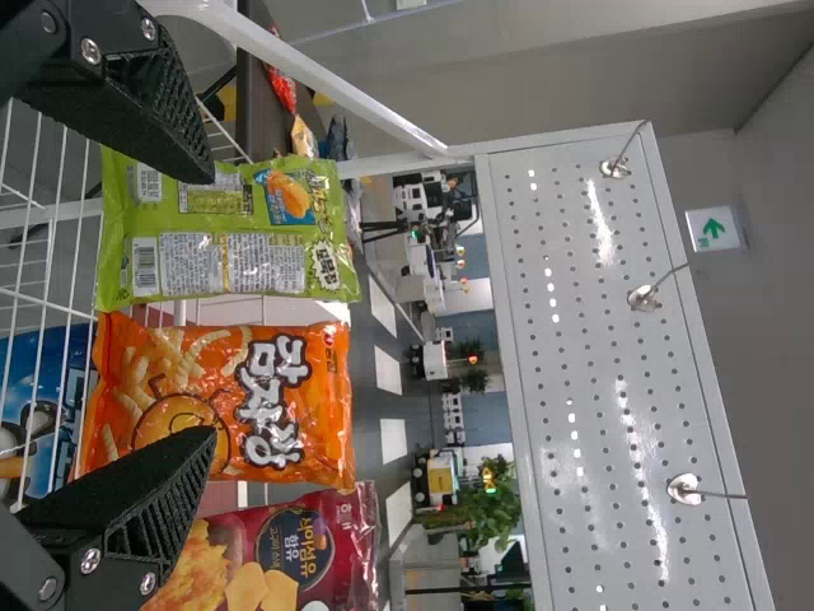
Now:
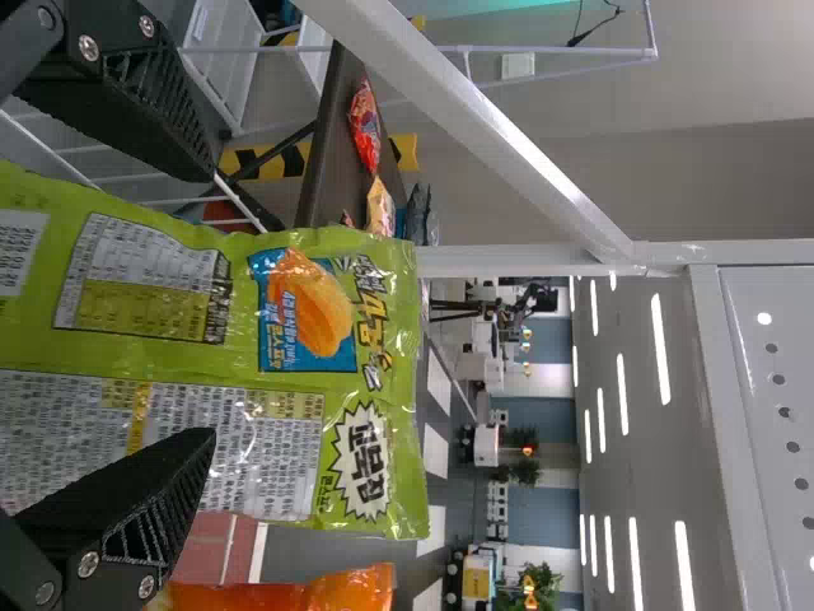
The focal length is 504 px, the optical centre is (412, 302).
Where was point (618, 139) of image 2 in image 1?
[504, 59]
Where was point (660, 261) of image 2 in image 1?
[460, 154]
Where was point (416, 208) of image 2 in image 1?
[335, 139]
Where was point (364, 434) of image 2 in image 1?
[323, 253]
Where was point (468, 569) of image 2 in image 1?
[432, 469]
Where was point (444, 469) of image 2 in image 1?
[398, 386]
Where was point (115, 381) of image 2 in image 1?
[211, 233]
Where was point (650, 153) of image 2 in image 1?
[533, 69]
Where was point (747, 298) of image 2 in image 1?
[500, 168]
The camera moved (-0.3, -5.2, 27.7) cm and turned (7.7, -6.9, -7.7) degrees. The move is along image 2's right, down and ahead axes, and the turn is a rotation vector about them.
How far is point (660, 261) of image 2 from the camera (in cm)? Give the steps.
Match in image 1: (460, 154)
Lens distortion: small
Corrected for the turn = (460, 154) rotated by (-7.7, 6.9, 7.7) degrees = (535, 234)
Shift in x = 535 - 660 = -125 px
Pixels from centre = 535 - 412 = 123 px
Depth = (focal length * move right - pixels from centre * move ahead) / shift = (504 * (-0.3) - 123 * 27.7) / (-125) = (-151.2 - 3407.1) / (-125) = -3558.3 / (-125) = 28.5 cm
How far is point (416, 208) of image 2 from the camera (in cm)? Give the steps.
Match in image 1: (335, 139)
Lens distortion: small
Corrected for the turn = (335, 139) rotated by (-7.7, 6.9, 7.7) degrees = (415, 208)
Shift in x = 415 - 416 = -1 px, too small to triangulate
Depth: about 151.5 cm
